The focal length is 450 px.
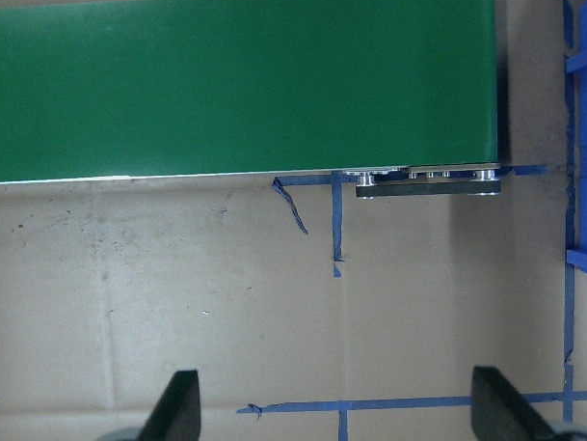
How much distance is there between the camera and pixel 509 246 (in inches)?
18.19

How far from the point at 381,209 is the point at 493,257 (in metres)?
0.13

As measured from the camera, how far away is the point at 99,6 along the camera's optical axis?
0.39 metres

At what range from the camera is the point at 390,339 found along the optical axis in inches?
18.66

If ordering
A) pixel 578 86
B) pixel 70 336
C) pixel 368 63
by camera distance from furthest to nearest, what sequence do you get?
1. pixel 70 336
2. pixel 578 86
3. pixel 368 63

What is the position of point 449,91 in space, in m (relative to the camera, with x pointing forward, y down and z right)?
(0.384, -0.111, 0.135)

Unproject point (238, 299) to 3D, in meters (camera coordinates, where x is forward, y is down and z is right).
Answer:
(0.475, 0.084, -0.058)

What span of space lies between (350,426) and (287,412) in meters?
0.07

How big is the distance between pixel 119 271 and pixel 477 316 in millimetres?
381

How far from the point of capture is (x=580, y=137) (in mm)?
446

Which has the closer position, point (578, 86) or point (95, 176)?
point (95, 176)

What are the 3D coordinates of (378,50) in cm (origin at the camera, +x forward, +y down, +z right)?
(38.3, -14.6, 7.3)

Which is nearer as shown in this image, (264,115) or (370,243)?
(264,115)

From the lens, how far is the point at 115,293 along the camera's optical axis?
0.48 metres

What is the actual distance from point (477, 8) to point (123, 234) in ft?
1.31

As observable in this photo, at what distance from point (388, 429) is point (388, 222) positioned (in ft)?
0.73

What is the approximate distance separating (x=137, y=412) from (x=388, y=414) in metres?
0.27

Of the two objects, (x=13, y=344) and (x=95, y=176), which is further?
(x=13, y=344)

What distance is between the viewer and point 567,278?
0.46 metres

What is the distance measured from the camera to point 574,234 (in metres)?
0.46

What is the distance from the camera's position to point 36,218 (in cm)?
47.3

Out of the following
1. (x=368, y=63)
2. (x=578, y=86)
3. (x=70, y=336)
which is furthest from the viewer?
(x=70, y=336)

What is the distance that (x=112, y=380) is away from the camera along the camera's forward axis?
487mm
